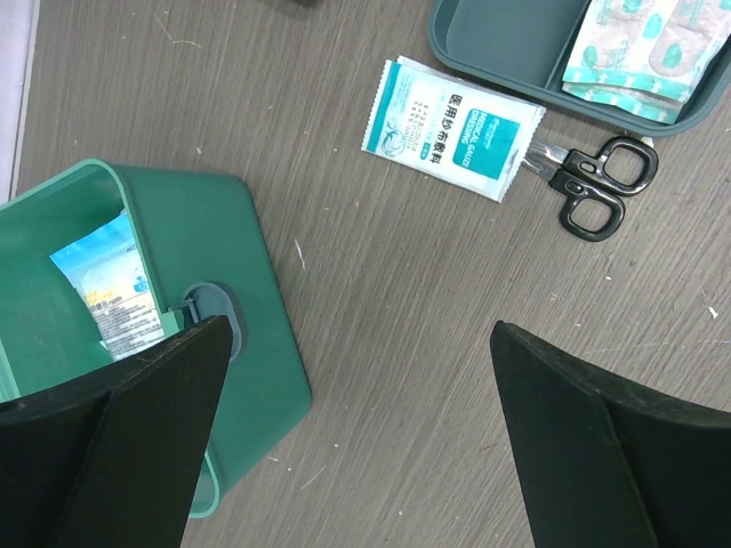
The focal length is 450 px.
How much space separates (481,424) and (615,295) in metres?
0.13

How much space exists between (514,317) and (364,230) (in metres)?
0.12

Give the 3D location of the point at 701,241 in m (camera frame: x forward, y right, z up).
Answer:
(0.252, 0.192, 0.020)

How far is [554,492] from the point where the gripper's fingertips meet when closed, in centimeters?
7.4

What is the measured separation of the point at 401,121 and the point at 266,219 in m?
0.13

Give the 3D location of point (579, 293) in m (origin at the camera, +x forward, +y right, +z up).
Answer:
(0.280, 0.135, -0.011)

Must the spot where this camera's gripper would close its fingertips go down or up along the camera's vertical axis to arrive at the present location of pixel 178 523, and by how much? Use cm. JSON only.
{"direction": "down", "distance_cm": 4.4}

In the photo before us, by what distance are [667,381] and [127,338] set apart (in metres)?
0.37

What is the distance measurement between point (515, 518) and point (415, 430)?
0.307 feet

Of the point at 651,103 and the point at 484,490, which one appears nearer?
the point at 651,103

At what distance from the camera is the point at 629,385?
9.1cm

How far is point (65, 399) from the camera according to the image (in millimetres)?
78

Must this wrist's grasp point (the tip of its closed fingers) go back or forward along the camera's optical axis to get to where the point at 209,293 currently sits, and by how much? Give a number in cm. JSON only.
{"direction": "forward", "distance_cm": 10.3}

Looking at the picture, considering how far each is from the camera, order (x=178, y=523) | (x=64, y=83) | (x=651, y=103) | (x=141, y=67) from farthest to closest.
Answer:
1. (x=64, y=83)
2. (x=141, y=67)
3. (x=651, y=103)
4. (x=178, y=523)

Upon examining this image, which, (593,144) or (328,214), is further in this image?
(328,214)

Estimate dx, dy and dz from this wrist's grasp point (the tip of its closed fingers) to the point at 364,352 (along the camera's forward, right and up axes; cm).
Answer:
(19.3, 0.2, -4.1)

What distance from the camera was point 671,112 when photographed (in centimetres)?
24.4

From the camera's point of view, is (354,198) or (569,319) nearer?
(569,319)

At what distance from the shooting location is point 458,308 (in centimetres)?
31.0

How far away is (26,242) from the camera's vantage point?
1.071ft

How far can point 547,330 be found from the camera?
29.1 centimetres

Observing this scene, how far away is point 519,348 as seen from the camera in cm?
12.2

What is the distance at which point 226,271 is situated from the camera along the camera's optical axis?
30.0 cm

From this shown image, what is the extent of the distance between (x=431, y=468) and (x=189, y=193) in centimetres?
26.3

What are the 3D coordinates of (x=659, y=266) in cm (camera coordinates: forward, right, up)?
(26.2, 17.4, 0.6)

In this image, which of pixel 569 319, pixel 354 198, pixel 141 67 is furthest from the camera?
pixel 141 67

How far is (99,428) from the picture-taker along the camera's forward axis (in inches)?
3.00
